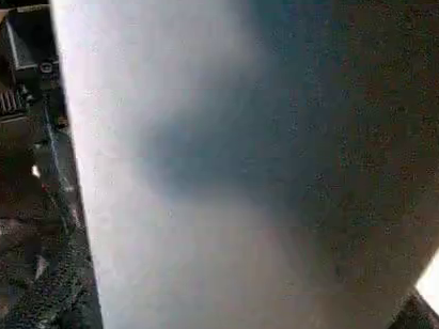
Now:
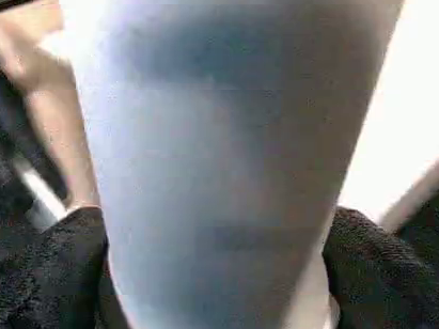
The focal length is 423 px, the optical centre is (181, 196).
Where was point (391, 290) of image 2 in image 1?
on the gripper
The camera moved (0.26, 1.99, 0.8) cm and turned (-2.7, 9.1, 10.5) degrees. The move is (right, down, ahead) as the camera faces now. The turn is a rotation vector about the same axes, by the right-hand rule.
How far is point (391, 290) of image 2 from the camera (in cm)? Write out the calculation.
Same point in image 1: it moves with the camera, so can't triangulate
Estimated depth: about 7.0 cm
